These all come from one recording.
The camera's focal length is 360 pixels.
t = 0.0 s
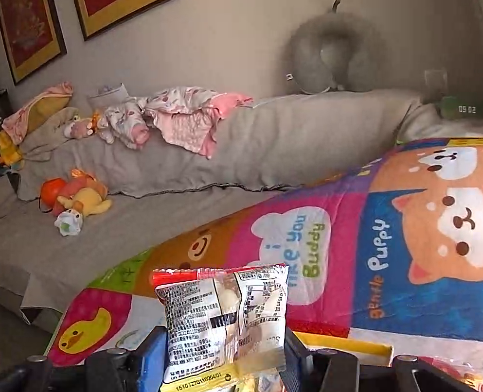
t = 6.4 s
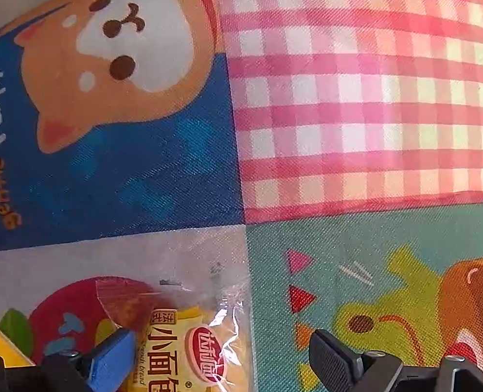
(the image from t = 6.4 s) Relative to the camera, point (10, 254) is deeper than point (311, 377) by 0.06 metres.
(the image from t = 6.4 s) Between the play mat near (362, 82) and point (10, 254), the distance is 0.27 metres.
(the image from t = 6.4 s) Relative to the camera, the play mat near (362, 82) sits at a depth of 0.21 metres.
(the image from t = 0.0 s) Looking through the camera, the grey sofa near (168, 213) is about 1.21 metres away.
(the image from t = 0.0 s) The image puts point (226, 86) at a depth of 1.40 metres.
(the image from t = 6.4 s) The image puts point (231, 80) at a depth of 0.21 metres.
